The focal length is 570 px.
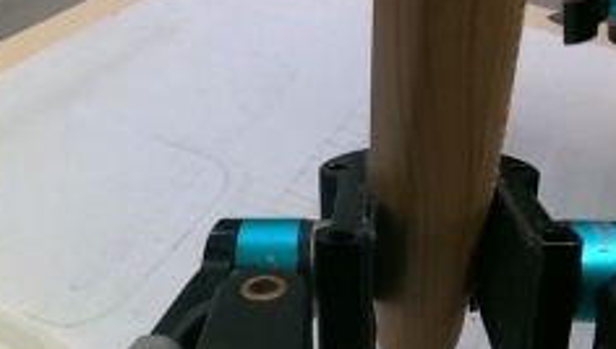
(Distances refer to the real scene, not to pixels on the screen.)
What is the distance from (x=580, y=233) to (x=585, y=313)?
0.45 inches

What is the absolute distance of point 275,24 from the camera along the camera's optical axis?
0.542 metres

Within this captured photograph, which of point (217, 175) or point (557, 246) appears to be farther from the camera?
point (217, 175)

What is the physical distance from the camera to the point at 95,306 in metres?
0.299

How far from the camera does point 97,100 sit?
0.440 metres

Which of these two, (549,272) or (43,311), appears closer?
(549,272)

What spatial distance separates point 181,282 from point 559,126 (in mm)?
307

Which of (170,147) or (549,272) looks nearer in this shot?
(549,272)

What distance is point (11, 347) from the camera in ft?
0.882

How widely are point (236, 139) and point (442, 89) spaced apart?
33.8cm

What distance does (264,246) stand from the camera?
85mm

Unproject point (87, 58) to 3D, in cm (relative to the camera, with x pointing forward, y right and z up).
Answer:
(48.5, -18.0, 9.6)

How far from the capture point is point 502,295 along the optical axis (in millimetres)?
83

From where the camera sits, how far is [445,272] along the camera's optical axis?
0.294 feet

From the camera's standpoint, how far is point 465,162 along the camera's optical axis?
8.0cm

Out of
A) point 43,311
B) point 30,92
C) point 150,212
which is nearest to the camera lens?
point 43,311

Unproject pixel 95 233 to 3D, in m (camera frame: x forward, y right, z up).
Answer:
(0.337, -0.120, -0.034)

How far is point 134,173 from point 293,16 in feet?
0.838

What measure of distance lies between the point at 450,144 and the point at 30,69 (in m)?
0.468

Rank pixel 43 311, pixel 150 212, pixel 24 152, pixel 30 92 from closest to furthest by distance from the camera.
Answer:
pixel 43 311 < pixel 150 212 < pixel 24 152 < pixel 30 92

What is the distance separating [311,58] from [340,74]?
0.035m

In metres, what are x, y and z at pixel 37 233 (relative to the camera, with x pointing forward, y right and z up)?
(0.337, -0.152, -0.033)

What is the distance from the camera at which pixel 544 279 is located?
7.2cm
